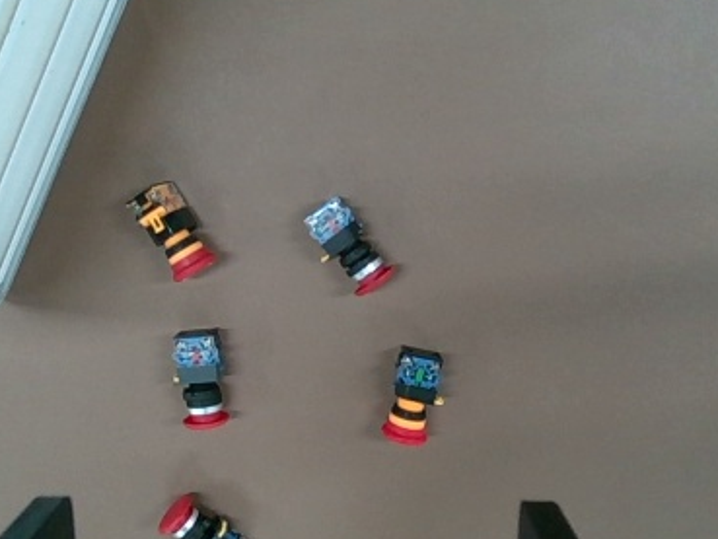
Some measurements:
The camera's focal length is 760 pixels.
Q1. Estimate the camera's range to the spot at (703, 444).
A1. Roughly 65.5 centimetres from the viewpoint.

Q2. I'd like the distance from the camera to the spot at (86, 499).
A2. Estimated at 64.6 centimetres.

Q3. Camera distance of the spot at (119, 528)?
A3. About 65.1 centimetres.

Q4. How much distance separates the camera from the spot at (376, 45)?
A4. Looks like 59.0 centimetres.

Q5. Estimate the distance between the camera and the spot at (717, 71).
A5. Roughly 60.3 centimetres.

Q6. the depth at the spot at (69, 69)?
A6. Somewhere near 54.5 centimetres.

Q7. How far does the camera sit from the spot at (271, 325)?
A7. Maybe 62.5 centimetres.

Q8. Please estimate how far the spot at (119, 528) lies from the spot at (69, 69).
A8. My estimate is 38.7 centimetres.

